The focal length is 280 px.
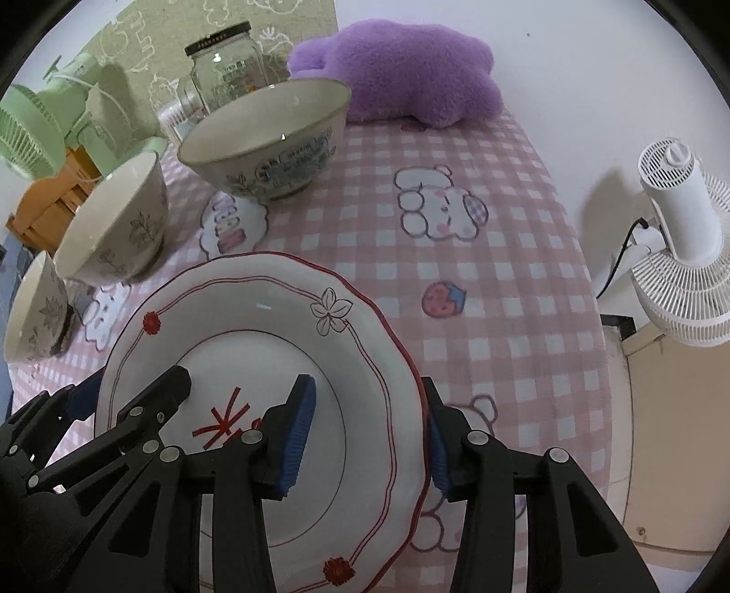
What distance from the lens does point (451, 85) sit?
184 millimetres

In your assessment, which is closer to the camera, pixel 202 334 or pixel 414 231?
pixel 202 334

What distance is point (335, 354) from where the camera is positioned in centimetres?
11.5

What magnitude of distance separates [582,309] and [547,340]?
0.039 meters

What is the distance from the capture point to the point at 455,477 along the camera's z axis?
0.064m

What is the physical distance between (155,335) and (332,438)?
11.1 cm

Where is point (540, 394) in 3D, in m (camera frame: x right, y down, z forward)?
(0.093, 0.043, 0.121)

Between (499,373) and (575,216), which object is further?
(575,216)

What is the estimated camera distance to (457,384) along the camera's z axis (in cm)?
13.0

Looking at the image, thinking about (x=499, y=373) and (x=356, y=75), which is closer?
(x=499, y=373)

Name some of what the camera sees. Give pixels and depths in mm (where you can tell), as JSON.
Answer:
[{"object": "white fan", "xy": [680, 237]}, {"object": "pink checked tablecloth", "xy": [502, 283], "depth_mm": 150}, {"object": "purple plush", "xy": [397, 69]}]

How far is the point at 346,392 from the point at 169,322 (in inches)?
4.13

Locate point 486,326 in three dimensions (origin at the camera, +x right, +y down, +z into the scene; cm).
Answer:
(6.6, 0.7, 14.0)

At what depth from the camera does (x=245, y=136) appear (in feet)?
0.593

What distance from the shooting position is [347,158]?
0.691 feet

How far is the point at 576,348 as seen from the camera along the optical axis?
0.128 m

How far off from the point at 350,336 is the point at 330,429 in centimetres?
4.2

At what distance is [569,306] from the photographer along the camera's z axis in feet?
0.455
